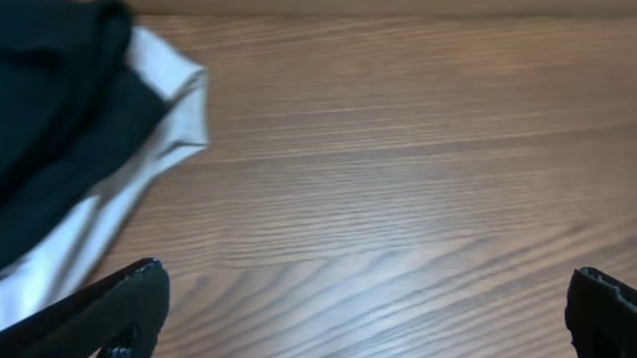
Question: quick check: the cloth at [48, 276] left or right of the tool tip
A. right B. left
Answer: B

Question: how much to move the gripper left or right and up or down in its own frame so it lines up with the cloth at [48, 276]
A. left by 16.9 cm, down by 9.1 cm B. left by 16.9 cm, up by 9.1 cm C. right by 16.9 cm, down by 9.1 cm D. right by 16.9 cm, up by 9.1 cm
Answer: A

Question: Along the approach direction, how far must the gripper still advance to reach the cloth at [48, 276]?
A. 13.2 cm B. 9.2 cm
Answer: B

